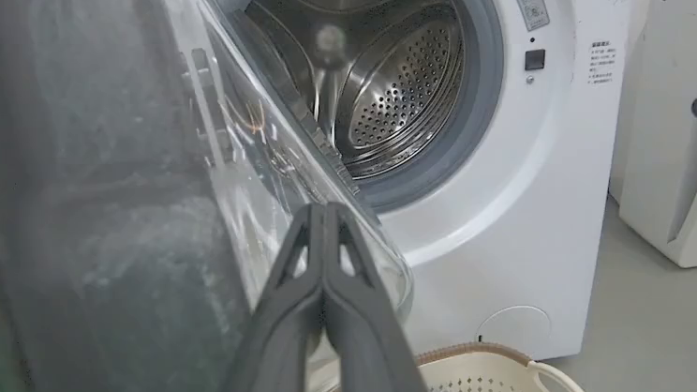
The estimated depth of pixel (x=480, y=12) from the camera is 485 mm.
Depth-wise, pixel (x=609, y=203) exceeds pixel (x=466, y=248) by 538 mm.
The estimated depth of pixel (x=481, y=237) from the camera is 591 mm.
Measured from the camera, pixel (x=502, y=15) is 495 mm away.
